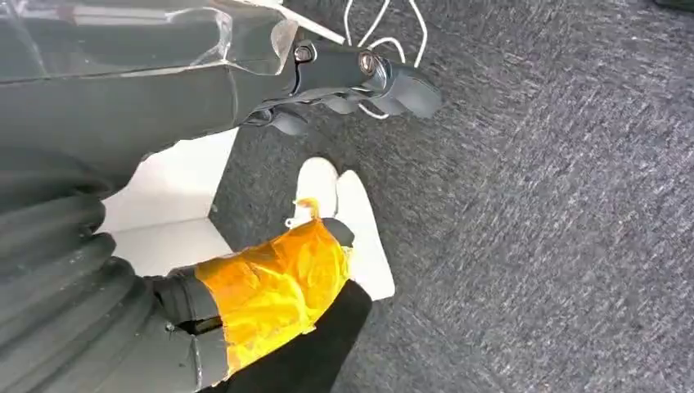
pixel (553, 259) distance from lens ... 55.6 centimeters
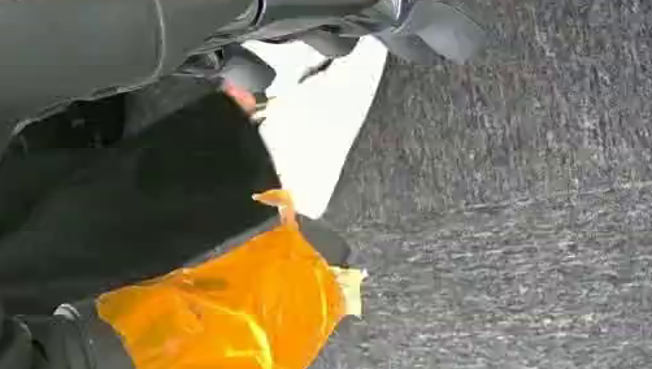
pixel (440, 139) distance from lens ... 68.4 centimeters
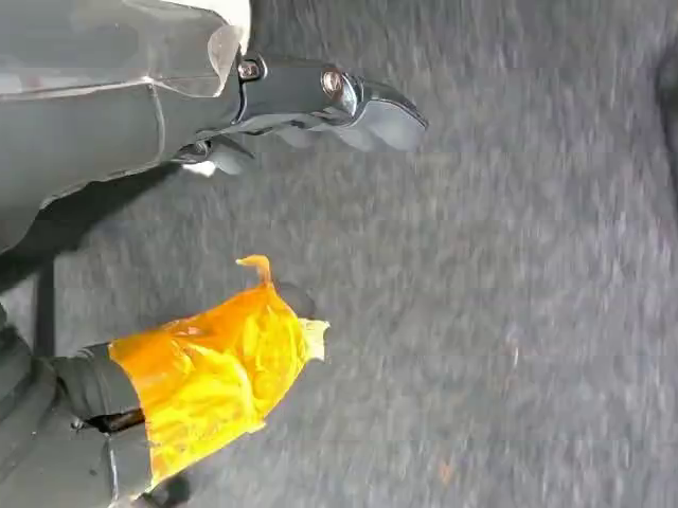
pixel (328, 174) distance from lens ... 69.5 centimeters
